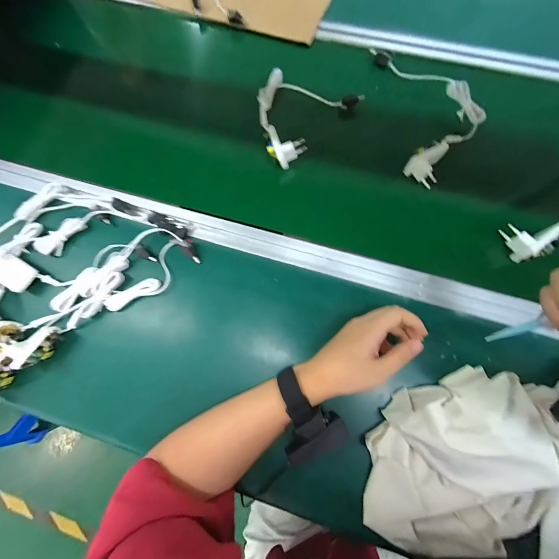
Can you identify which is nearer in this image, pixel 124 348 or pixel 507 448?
pixel 507 448

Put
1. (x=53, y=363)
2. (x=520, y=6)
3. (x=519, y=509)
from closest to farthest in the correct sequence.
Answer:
(x=519, y=509)
(x=53, y=363)
(x=520, y=6)

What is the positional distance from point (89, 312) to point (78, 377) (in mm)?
106

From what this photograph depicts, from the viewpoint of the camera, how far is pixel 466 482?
279 mm

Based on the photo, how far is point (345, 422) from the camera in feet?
1.08

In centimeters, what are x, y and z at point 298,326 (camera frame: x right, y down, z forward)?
(2.7, 6.9, 39.1)

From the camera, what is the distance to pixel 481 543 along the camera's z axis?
288 millimetres

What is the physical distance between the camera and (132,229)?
1.412 feet

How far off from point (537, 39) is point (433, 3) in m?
0.32

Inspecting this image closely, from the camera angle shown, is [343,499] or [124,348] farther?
[124,348]

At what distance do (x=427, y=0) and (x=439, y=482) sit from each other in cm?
123.9

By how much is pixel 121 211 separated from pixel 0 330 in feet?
0.72

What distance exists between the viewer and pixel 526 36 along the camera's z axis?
2.567ft

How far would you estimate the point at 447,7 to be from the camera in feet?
2.67

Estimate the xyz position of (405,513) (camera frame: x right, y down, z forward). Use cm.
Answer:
(13.9, 25.8, 29.5)

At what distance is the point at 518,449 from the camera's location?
10.51 inches

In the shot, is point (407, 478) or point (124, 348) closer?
point (407, 478)

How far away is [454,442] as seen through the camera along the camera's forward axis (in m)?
0.28

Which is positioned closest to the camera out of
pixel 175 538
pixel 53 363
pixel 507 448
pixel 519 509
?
pixel 175 538

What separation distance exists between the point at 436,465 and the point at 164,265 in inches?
16.51

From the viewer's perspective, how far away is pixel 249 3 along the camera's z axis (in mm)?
541

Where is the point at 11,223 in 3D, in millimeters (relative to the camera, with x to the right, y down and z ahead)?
(-413, -86, 410)

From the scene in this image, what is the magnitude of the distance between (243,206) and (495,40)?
92.9cm
